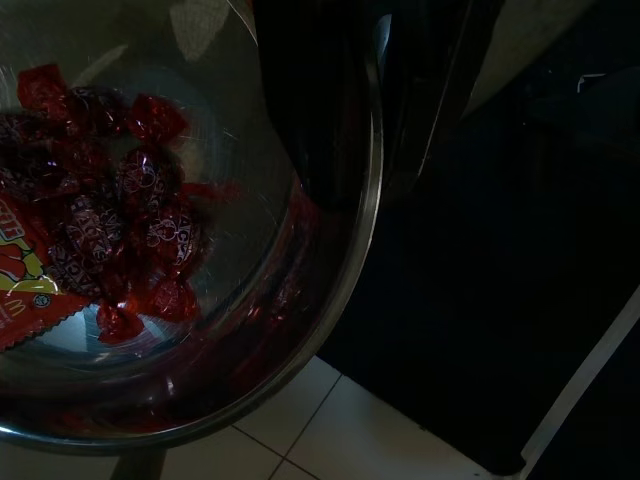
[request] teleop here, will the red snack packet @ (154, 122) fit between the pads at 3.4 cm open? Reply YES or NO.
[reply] YES
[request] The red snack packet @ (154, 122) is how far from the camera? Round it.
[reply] ~14 cm
